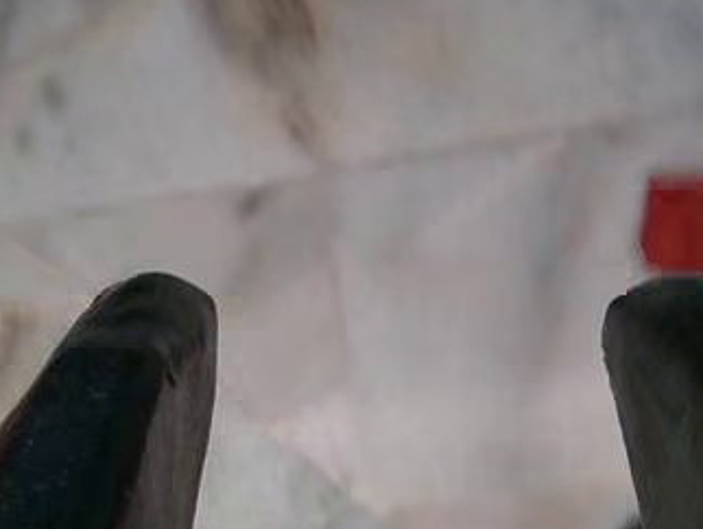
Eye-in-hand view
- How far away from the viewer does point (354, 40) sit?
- ~74.9 cm
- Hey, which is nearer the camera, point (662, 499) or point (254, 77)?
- point (662, 499)
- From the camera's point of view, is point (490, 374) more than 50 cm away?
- yes
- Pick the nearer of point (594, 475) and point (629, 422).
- point (629, 422)
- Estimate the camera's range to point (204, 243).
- ~73.5 cm
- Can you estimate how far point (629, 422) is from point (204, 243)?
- ~65.7 cm
